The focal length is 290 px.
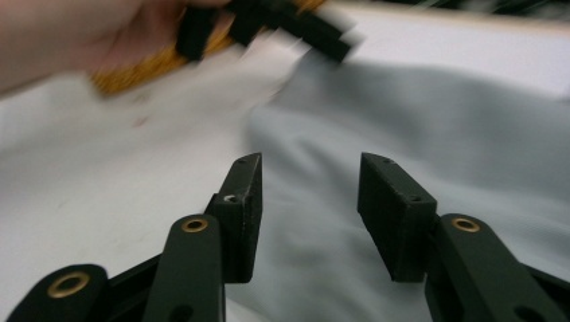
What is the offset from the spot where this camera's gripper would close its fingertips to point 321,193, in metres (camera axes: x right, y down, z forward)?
(0.014, 0.015, 0.072)

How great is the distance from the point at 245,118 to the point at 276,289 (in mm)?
160

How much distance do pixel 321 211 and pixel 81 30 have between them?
0.202 meters

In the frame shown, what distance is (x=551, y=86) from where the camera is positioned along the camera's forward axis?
9.20 inches

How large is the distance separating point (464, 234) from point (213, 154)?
0.634ft

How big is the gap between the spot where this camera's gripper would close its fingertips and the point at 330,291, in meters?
0.058

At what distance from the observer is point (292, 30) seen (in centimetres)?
19.0

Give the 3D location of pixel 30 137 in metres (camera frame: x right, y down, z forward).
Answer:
(-0.256, -0.023, 0.292)

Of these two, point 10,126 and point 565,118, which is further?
point 10,126

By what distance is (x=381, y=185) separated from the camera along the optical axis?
84 millimetres

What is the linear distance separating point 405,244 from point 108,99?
35.7 centimetres

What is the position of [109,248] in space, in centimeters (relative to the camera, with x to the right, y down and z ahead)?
(-10.7, 5.4, 17.7)

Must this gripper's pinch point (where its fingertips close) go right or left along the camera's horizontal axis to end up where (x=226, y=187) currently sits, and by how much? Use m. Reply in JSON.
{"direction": "left", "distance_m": 0.025}

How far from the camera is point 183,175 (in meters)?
0.217

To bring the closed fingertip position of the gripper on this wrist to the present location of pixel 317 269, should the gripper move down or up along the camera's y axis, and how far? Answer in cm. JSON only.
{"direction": "down", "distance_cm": 4.7}

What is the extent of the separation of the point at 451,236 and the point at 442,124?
0.594 ft

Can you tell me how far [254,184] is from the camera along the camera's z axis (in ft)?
0.295

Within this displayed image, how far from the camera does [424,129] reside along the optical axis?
0.217 meters

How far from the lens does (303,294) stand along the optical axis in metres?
0.133

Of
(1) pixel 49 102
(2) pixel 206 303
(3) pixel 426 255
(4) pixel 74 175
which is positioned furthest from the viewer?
(1) pixel 49 102

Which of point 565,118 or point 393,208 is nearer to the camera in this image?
point 393,208

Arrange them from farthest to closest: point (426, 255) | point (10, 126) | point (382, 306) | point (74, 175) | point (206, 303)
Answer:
point (10, 126) > point (74, 175) > point (382, 306) > point (426, 255) > point (206, 303)

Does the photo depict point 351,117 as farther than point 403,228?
Yes

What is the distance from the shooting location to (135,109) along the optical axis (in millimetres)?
303

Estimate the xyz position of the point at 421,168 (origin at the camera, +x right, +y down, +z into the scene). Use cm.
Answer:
(8.8, 0.5, 18.9)

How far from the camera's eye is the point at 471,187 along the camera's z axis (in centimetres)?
17.3

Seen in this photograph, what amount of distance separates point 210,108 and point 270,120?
0.070 meters
